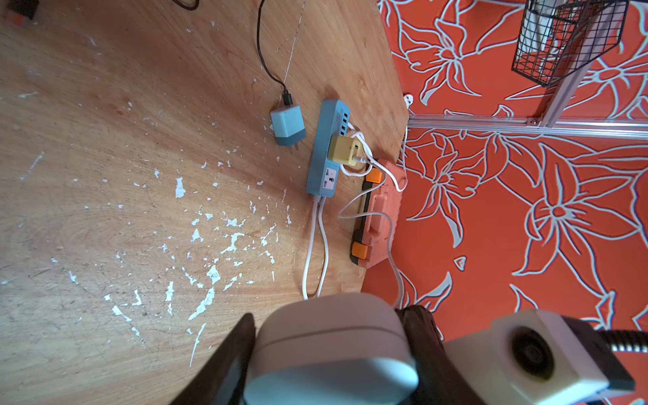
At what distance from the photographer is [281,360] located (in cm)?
6.7

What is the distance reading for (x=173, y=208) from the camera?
9.07 inches

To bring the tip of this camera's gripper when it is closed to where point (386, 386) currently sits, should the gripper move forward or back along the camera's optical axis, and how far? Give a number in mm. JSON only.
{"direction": "back", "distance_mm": 25}

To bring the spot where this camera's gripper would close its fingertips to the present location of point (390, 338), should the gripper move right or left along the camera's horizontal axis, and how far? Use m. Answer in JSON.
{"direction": "right", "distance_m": 0.019}

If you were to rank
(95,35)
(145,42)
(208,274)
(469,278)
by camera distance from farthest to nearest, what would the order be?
(469,278)
(208,274)
(145,42)
(95,35)

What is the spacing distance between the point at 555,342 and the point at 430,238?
683mm

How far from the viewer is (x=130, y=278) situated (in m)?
0.21

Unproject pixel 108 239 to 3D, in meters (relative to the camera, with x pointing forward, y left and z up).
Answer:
(0.192, 0.186, -0.035)

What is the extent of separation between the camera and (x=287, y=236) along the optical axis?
38.5 cm

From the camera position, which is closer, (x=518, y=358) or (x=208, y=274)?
(x=518, y=358)

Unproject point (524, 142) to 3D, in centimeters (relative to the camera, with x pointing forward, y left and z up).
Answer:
(72.6, -63.0, 15.9)

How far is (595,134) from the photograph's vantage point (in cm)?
65.0

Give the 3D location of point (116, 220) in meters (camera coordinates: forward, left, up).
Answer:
(0.195, 0.182, -0.020)

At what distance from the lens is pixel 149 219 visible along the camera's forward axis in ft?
0.70

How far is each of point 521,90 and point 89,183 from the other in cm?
89.9

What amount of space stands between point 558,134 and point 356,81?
675 mm

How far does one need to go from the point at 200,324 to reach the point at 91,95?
24.4 centimetres

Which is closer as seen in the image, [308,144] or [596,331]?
[596,331]

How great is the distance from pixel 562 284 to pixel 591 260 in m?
0.09

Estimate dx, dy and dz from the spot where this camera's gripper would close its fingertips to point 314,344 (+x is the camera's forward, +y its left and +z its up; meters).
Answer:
(-0.027, 0.004, 0.009)

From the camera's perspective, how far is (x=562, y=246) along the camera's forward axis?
61.0 cm

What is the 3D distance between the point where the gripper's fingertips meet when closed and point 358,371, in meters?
0.03

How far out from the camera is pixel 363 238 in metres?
0.59

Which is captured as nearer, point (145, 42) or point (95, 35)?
point (95, 35)

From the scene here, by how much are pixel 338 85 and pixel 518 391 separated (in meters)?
0.44

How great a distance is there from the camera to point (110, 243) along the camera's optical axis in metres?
0.19

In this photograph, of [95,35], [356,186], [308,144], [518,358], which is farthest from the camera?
[356,186]
